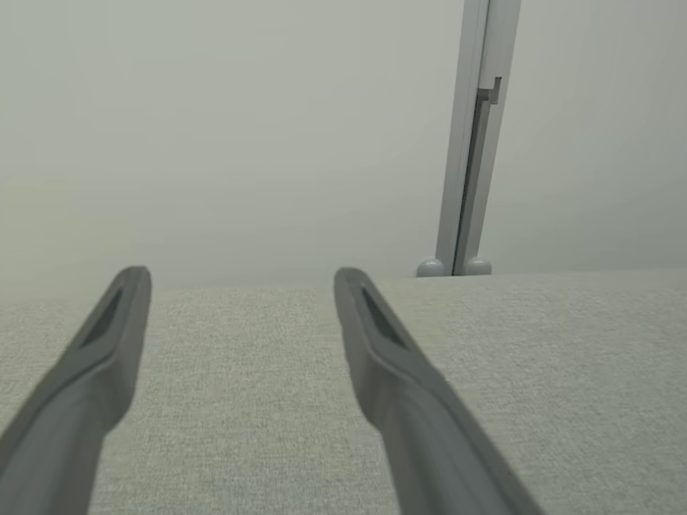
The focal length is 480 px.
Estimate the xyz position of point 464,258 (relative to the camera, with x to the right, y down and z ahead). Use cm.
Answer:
(18.3, 0.2, 78.3)

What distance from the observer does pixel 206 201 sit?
67.5 centimetres

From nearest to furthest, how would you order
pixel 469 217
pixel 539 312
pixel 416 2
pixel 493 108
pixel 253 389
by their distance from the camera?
pixel 253 389, pixel 539 312, pixel 416 2, pixel 493 108, pixel 469 217

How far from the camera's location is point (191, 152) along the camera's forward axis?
0.641 meters

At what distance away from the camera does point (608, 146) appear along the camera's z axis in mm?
730

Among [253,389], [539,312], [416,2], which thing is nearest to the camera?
[253,389]

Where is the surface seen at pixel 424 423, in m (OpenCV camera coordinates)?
(0.011, 0.024, 0.072)

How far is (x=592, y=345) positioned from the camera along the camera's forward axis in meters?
0.355

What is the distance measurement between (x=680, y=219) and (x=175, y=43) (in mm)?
775

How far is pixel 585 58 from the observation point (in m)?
0.671

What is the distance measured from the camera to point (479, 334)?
0.364 metres

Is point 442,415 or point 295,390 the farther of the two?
point 295,390

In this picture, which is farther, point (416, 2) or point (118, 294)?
point (416, 2)

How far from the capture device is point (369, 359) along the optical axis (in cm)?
8.3

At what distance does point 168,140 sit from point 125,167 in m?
0.075

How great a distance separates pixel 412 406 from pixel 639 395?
11.43 inches

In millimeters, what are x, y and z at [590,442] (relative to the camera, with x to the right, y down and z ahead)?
(126, 96, 272)

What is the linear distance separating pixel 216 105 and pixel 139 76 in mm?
106

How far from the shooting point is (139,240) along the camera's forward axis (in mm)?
687

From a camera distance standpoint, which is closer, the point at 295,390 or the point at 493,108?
the point at 295,390

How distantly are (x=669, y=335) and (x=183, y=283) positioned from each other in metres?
0.589

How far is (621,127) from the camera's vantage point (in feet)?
2.362

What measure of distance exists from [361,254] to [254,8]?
1.230 ft
